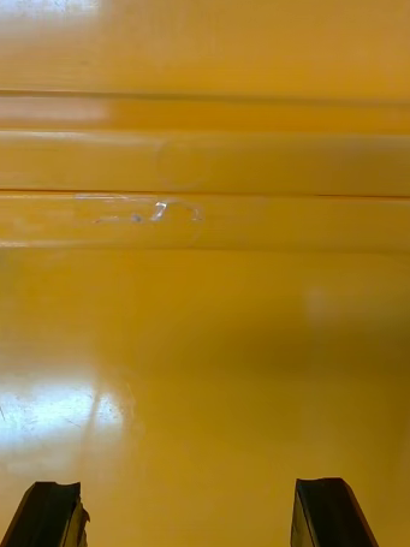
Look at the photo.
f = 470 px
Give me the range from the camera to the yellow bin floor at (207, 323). Approx. 20.0 centimetres
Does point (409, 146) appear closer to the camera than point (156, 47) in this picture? Yes
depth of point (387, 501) Approx. 24.6 centimetres
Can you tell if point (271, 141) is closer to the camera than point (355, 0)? Yes
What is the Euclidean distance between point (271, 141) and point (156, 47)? Approx. 7.5 centimetres
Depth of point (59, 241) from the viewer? Approx. 11.6 centimetres
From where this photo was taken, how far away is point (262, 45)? Approx. 16.1 centimetres
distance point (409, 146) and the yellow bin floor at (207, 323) Approx. 11.3 centimetres
